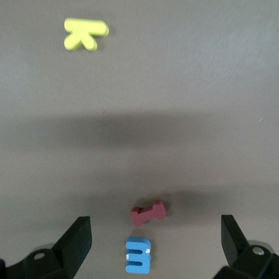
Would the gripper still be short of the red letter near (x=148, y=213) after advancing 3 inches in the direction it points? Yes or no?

no

